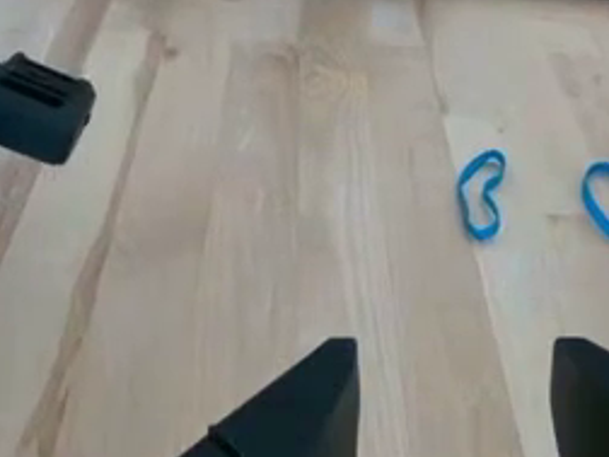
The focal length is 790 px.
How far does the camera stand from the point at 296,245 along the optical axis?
40.4cm

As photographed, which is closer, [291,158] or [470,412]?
[470,412]

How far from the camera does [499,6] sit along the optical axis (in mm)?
641

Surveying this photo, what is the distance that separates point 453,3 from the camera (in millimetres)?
638

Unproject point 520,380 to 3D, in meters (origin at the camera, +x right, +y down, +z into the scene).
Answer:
(0.098, 0.069, 0.345)

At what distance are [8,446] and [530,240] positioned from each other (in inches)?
10.70

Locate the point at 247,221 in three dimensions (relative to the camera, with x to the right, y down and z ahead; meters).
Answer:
(-0.029, -0.004, 0.417)

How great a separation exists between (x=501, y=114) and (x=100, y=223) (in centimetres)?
26.8

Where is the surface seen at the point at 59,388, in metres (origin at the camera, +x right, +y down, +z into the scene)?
(-0.100, 0.066, 0.331)

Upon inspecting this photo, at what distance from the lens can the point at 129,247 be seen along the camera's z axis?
39.6 cm

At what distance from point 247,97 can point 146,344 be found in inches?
8.24

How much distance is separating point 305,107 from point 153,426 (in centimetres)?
25.0

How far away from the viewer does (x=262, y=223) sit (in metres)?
0.42

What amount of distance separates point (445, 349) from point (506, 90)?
0.815 feet

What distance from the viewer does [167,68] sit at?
0.53 meters

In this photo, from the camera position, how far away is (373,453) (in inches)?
12.34

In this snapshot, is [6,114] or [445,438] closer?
[6,114]

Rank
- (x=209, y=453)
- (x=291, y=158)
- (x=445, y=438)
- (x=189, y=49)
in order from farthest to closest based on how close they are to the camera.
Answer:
(x=189, y=49), (x=291, y=158), (x=445, y=438), (x=209, y=453)

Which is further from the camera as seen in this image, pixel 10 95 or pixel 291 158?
pixel 291 158

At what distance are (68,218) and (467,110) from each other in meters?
0.26

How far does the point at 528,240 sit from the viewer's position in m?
0.42

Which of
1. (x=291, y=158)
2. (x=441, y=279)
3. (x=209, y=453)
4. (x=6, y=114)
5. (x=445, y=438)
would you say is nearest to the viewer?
(x=209, y=453)

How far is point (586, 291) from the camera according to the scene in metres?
0.39
